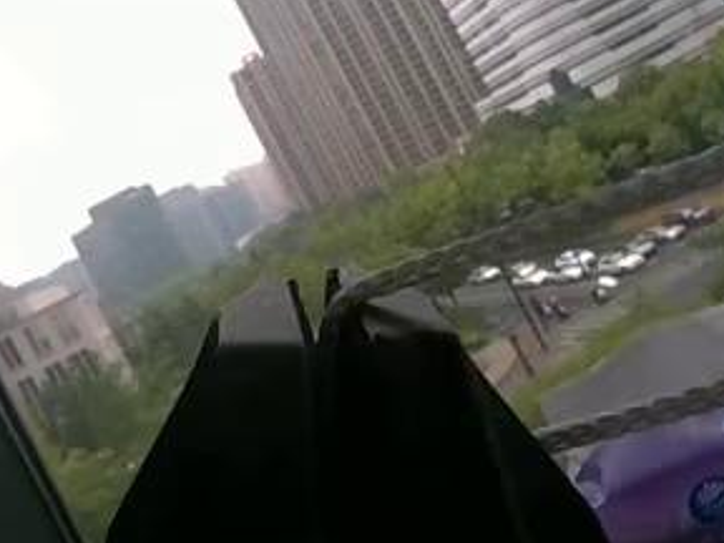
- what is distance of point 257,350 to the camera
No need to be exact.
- Approx. 76 mm
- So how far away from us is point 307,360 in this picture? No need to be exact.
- Approx. 75 mm
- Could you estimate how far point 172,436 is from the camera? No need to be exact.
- Approx. 71 mm
